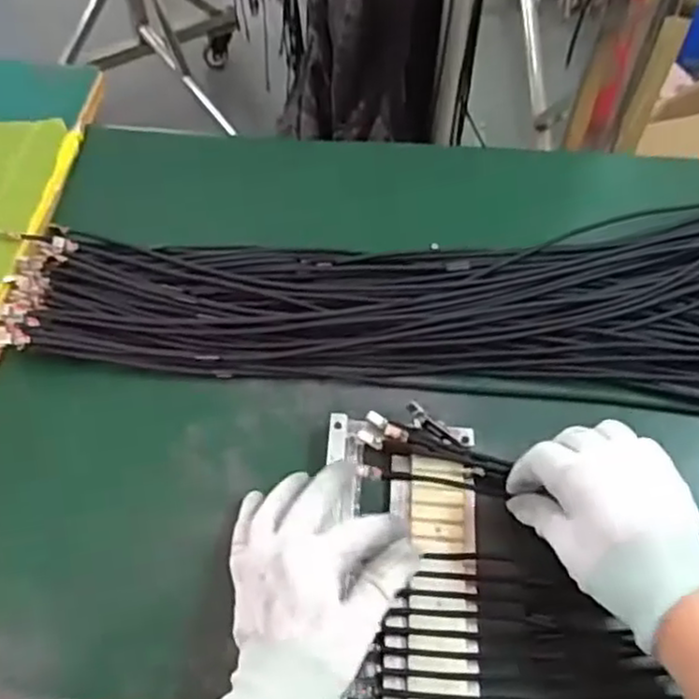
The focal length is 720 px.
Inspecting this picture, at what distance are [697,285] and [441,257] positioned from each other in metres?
0.193

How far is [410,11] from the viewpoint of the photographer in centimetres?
91.9

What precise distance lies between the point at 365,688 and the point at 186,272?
1.085 ft

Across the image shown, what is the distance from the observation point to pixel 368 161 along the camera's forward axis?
661 millimetres

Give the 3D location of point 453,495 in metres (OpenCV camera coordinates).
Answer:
(0.068, 0.099, 0.475)

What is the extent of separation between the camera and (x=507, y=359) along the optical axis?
54.1 cm

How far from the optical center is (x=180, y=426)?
1.673 feet

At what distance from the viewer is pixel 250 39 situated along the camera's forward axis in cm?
182.0

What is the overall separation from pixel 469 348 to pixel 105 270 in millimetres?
286

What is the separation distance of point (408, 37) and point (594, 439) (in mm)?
677

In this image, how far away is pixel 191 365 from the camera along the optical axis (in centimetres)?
53.0

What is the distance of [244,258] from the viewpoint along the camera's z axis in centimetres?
57.2

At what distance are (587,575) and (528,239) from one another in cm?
30.5

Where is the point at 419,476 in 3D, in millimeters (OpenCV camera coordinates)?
(46, 88, 482)

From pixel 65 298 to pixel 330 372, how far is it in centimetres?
21.0

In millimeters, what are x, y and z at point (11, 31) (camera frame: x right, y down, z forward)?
(-1121, -1034, 2430)

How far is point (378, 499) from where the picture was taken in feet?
1.575

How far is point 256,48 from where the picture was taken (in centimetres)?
183.9
